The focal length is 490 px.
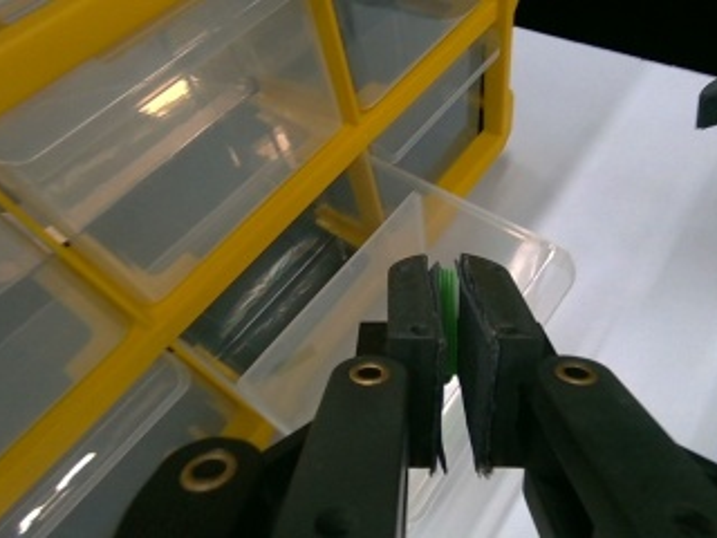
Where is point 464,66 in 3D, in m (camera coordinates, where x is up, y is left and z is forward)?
(0.111, -0.059, 0.262)

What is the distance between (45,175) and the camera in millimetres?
134

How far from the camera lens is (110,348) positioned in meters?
0.18

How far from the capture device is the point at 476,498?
233mm

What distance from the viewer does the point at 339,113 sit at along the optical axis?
0.22 metres

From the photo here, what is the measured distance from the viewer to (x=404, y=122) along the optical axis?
0.24m

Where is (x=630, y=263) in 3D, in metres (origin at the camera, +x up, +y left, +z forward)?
(0.004, -0.167, 0.286)

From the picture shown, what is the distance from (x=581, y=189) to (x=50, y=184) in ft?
0.99

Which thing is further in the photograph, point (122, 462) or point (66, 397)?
point (122, 462)

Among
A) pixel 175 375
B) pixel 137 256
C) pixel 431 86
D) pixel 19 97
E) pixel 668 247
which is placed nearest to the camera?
pixel 19 97

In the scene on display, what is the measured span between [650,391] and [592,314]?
0.167 ft

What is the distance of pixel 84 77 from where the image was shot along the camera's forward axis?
12.6 cm

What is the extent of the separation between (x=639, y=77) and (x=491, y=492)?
34.0 cm

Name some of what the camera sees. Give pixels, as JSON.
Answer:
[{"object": "pulled-out clear drawer", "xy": [413, 240]}]

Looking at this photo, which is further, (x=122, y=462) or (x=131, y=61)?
(x=122, y=462)

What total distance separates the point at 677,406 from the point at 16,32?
29.7cm

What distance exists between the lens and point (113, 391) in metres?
0.18

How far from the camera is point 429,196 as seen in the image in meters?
0.22
